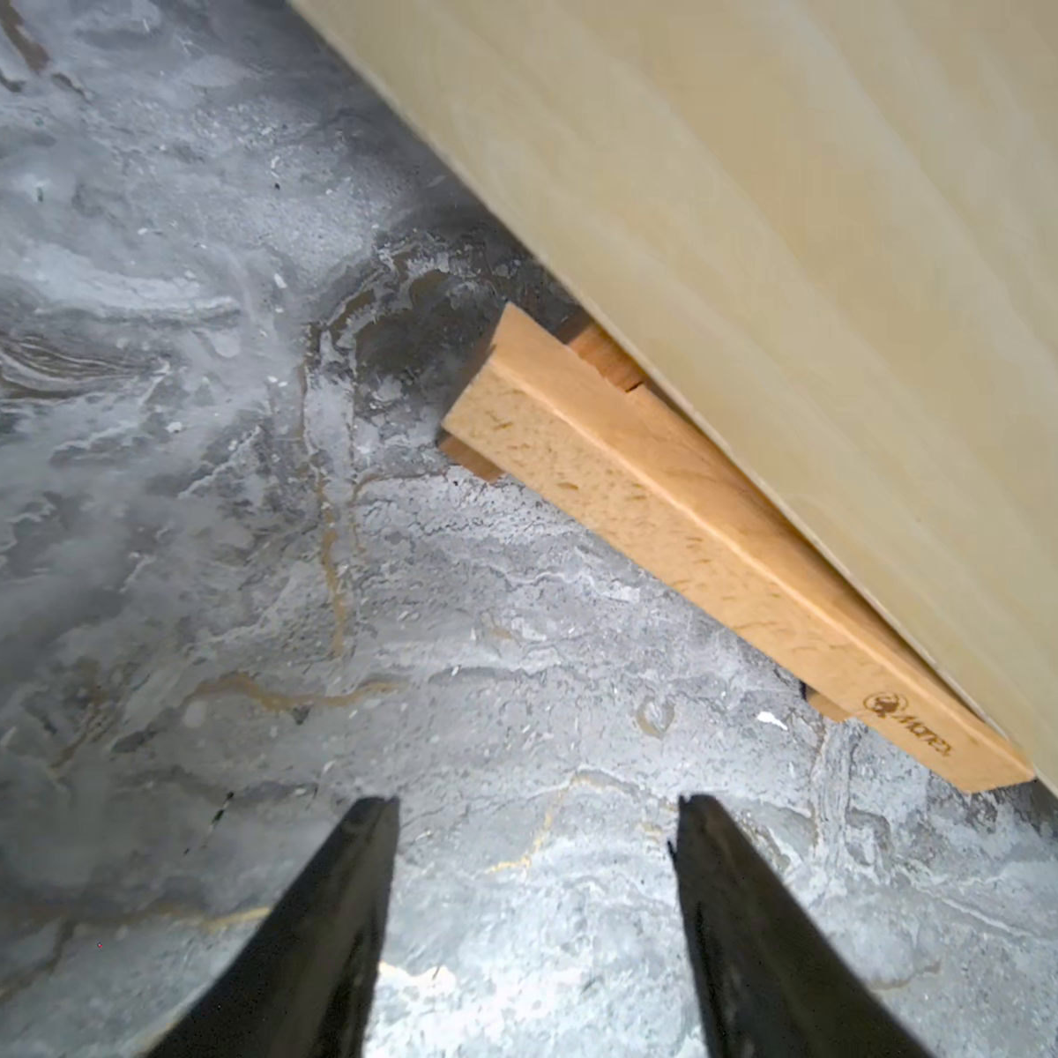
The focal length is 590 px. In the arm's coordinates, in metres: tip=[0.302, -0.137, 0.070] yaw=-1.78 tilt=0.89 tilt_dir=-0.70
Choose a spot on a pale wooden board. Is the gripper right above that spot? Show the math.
Pale wooden board: at (991, 255)
Where the gripper would land: (421, 784)
Error right in the picture ~ 0.049 m
Error up in the picture ~ 0.081 m
Picture right, in the arm's axes = (cos(yaw), sin(yaw)) = (cos(-1.78), sin(-1.78)) = (-0.208, -0.978)
Picture up, in the arm's axes = (-sin(yaw), cos(yaw)) = (0.978, -0.208)
Move = error right * picture right + error up * picture up = 0.049 * (-0.208, -0.978) + 0.081 * (0.978, -0.208) = (0.069, -0.065) m
New position = tip + move = (0.302, -0.137) + (0.069, -0.065) = (0.371, -0.202) m
Distance to move = sqrt(0.069**2 + (-0.065)**2) = 0.095 m
Lined up (within 0.02 m)? 0.095 >= 0.02, so no
